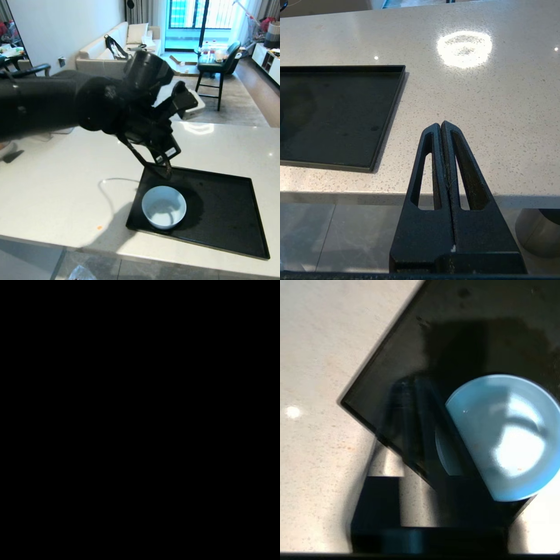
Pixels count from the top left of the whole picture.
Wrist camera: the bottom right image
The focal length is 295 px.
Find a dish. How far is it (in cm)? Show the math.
Location: (513, 433)
Opposite edges: (487, 375), (543, 486)
Size in pixels = √((543 − 487)² + (486 − 375)²) = 124 px
Physical size ≈ 12.3 cm
Depth = focal length × physical size / size in pixels = 295 × 12.3 / 124 = 29.3 cm
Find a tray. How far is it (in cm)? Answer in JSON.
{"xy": [503, 290], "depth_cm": 33.9}
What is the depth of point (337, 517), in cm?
39.6
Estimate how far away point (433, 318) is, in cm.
36.3
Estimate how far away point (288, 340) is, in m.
0.438
